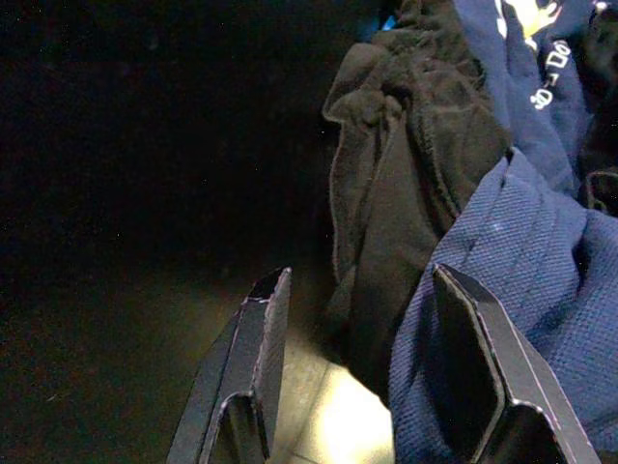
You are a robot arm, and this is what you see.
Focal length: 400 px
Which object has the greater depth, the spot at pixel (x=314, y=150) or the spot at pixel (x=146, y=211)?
the spot at pixel (x=314, y=150)

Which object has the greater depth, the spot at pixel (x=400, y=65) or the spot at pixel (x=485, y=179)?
the spot at pixel (x=400, y=65)

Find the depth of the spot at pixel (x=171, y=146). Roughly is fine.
10 centimetres

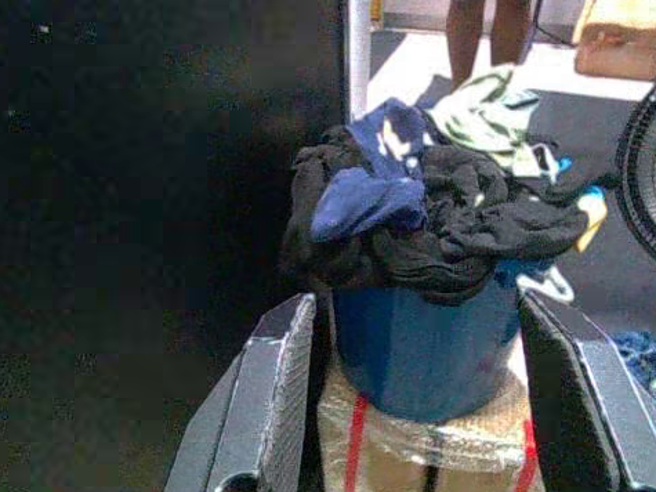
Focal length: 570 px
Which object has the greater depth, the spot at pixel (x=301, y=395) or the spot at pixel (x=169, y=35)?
the spot at pixel (x=169, y=35)

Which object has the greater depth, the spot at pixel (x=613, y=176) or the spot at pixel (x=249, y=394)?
the spot at pixel (x=613, y=176)

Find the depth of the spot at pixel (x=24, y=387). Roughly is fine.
32 centimetres

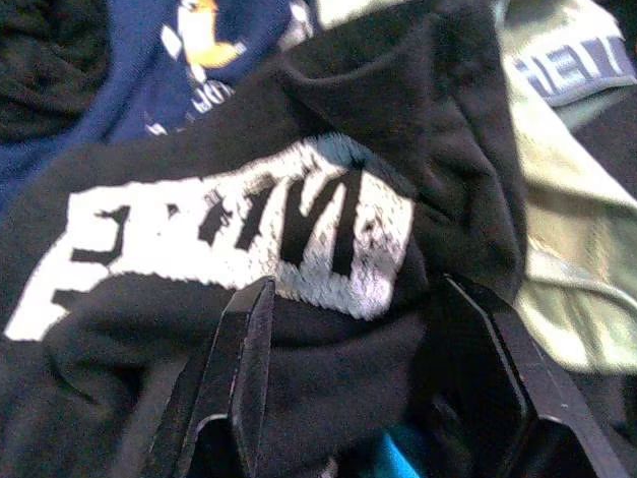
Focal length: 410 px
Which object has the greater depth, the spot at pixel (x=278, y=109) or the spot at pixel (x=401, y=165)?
the spot at pixel (x=278, y=109)

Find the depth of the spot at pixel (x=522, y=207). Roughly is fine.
11 centimetres

